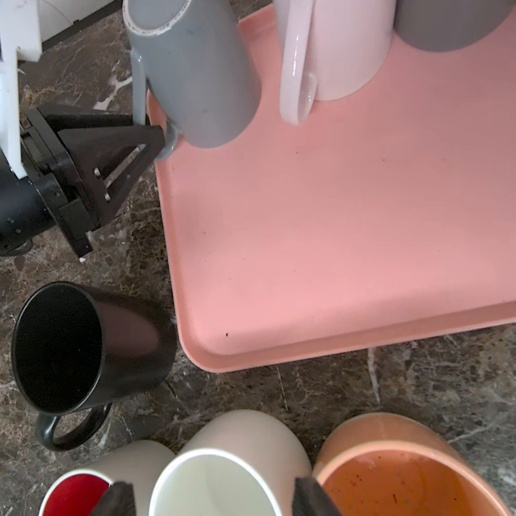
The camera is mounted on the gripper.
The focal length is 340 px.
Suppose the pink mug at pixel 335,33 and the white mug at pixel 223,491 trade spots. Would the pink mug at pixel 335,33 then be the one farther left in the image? yes
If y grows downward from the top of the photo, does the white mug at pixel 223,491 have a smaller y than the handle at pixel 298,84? no
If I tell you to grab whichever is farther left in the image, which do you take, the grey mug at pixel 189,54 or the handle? the grey mug
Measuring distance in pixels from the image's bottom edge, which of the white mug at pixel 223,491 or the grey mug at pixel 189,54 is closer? the white mug
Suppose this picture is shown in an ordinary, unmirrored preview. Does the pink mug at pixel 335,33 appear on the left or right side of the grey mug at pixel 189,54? right
